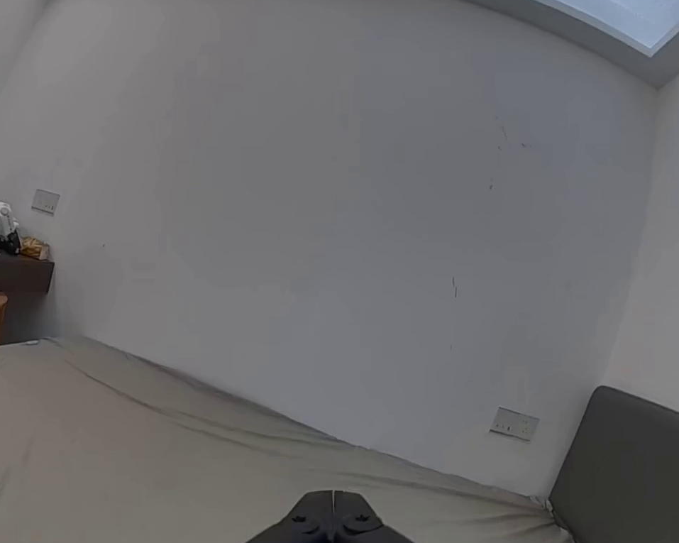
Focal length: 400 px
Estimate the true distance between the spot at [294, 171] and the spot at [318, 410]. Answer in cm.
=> 87 cm.
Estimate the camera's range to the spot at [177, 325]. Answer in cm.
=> 144 cm.
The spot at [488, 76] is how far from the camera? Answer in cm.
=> 142 cm.
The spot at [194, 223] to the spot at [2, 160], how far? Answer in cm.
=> 129 cm.
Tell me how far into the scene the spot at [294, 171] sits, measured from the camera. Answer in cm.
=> 145 cm.
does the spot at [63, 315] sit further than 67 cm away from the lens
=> Yes.
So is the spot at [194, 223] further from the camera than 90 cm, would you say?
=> Yes.
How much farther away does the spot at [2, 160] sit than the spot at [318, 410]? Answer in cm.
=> 22 cm.
